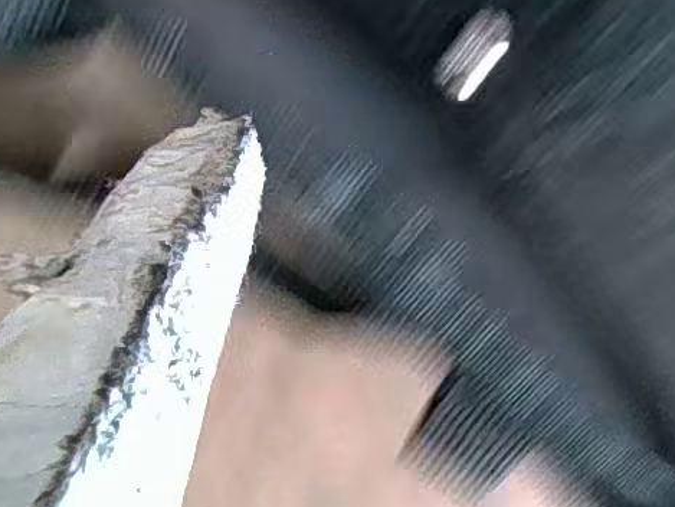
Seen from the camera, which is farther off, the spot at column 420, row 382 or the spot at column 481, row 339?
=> the spot at column 420, row 382
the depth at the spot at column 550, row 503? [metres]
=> 0.383 metres
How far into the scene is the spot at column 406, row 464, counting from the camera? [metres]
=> 0.379 metres
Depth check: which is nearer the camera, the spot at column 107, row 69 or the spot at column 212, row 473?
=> the spot at column 107, row 69
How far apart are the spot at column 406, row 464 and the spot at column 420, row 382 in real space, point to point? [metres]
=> 0.039 metres
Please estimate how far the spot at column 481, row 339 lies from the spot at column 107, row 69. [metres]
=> 0.189 metres
